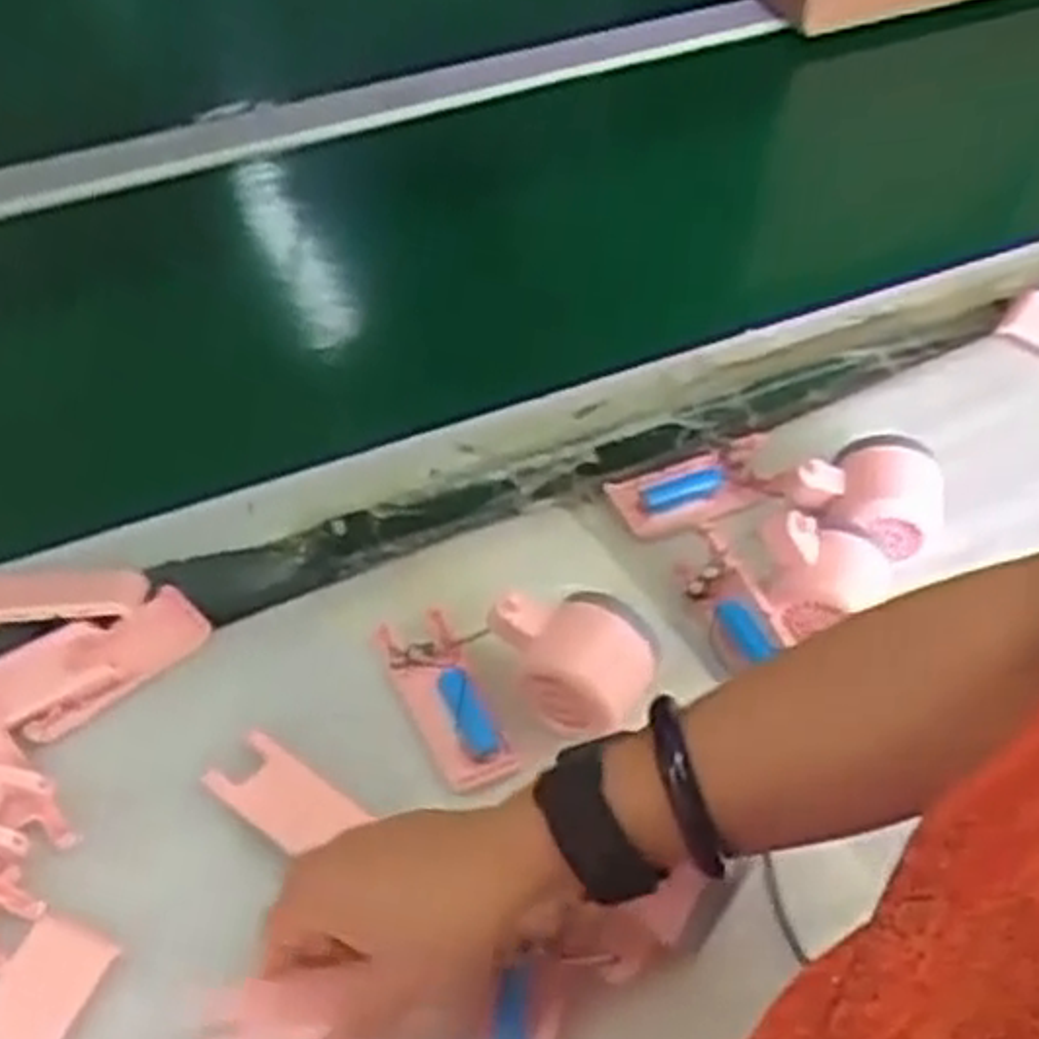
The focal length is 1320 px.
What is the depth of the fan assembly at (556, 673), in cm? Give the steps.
Edges: (408, 715), (636, 612)
Real size ≈ 12.3 cm
Apparent size = √((636 - 408)² + (715 - 612)²) = 250 px
Distance = focal length · real size / apparent size = 1320 · 12.3 / 250 = 64.9 cm
